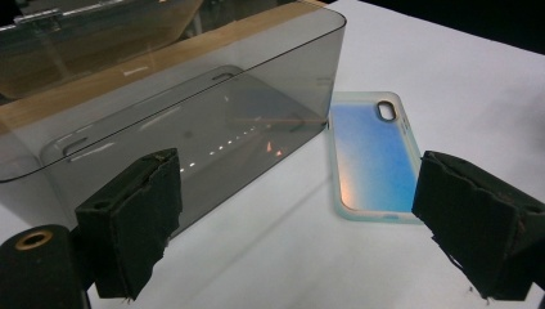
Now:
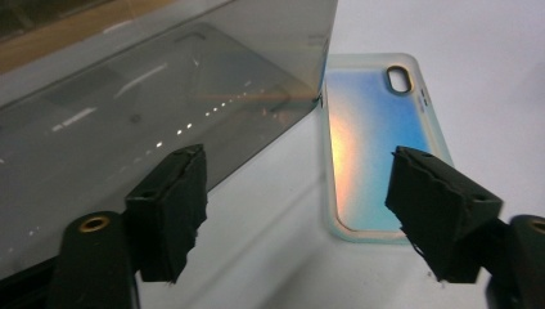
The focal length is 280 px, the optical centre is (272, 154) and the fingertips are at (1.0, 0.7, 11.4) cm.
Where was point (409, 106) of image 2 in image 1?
[394, 129]
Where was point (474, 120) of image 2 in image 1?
[444, 140]
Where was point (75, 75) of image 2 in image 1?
[140, 102]
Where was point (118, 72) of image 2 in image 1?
[172, 101]
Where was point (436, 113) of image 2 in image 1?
[414, 135]
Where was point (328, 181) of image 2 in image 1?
[335, 179]
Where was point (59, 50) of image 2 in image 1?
[126, 85]
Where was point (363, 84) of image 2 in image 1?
[359, 113]
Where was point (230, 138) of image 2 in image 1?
[260, 150]
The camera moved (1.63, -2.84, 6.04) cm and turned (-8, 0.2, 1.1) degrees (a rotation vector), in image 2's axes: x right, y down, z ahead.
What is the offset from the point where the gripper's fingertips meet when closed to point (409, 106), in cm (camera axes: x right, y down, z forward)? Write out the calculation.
Same point in image 1: (394, 129)
Lens distortion: small
With the camera's turn undone = (394, 129) rotated by (8, -0.2, -1.1) degrees = (395, 86)
Parallax in y = 86 - 106 = -20 px
Pixels from centre = 86 - 154 = -68 px
Depth = (focal length * move down - pixels from centre * move ahead) / parallax = (280 * (-2.84) - (-68) * 6.04) / (-20) = (-795.2 - (-410.72)) / (-20) = -384.48 / (-20) = 19.2 cm
Right of the camera = (x - centre x) * depth / focal length = (409 - 272) * 19.2 / 280 = 9.4 cm
Down from the camera = (y - centre y) * depth / focal length = (106 - 154) * 19.2 / 280 = -3.3 cm
Offset = (right, down, depth) - fingertips = (9.4, -3.3, 19.2) - (1.0, 0.7, 11.4) = (8.4, -4.0, 7.8) cm
Would closing now pinch that exact spot? no
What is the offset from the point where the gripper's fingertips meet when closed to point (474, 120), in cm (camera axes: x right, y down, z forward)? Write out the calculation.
Same point in image 1: (444, 140)
Lens distortion: small
With the camera's turn undone = (444, 140) rotated by (8, -0.2, -1.1) degrees = (445, 97)
Parallax in x = 445 - 474 = -29 px
Pixels from centre = 445 - 272 = 173 px
Depth = (focal length * move right - pixels from centre * move ahead) / parallax = (280 * 1.63 - 173 * 6.04) / (-29) = (456.4 - 1044.92) / (-29) = -588.52 / (-29) = 20.3 cm
Right of the camera: about 14.8 cm
Down from the camera: about -2.5 cm
Offset = (right, down, depth) - fingertips = (14.8, -2.5, 20.3) - (1.0, 0.7, 11.4) = (13.8, -3.2, 8.9) cm
Would closing now pinch that exact spot? no
